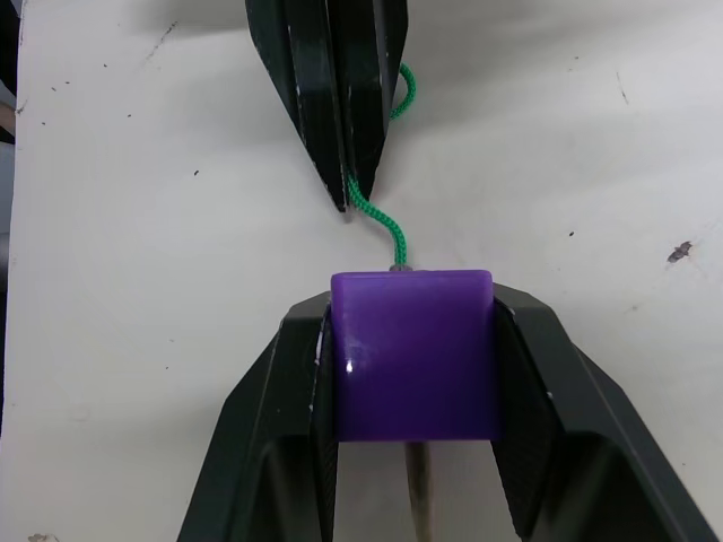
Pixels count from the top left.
With the gripper opened to 0.06 meters, will the purple block fit between the fingers?
Answer:
yes
Tell me the distance from the viewpoint to the purple block. (in metres) Roughly is fine. Digits only.
Answer:
0.08
